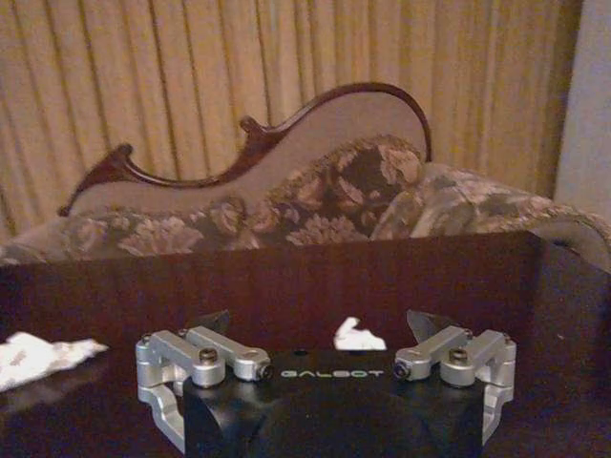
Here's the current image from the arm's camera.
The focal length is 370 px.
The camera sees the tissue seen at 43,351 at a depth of 30.5 cm.
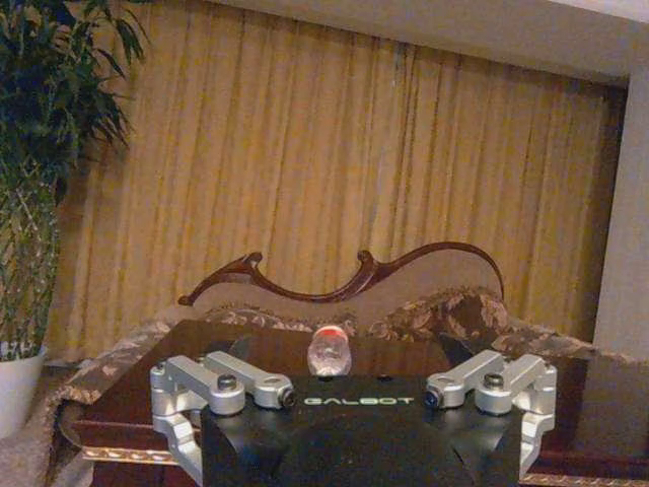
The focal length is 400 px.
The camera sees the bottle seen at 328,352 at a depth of 59.2 cm.
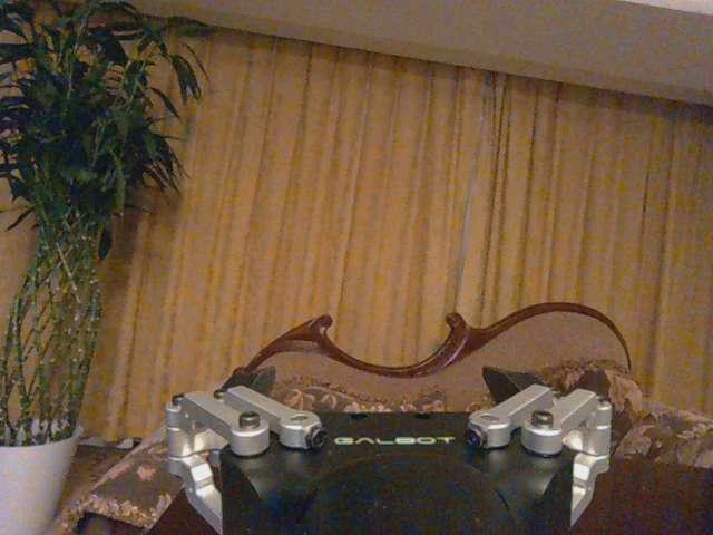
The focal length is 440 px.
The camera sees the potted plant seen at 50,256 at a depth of 161.5 cm.
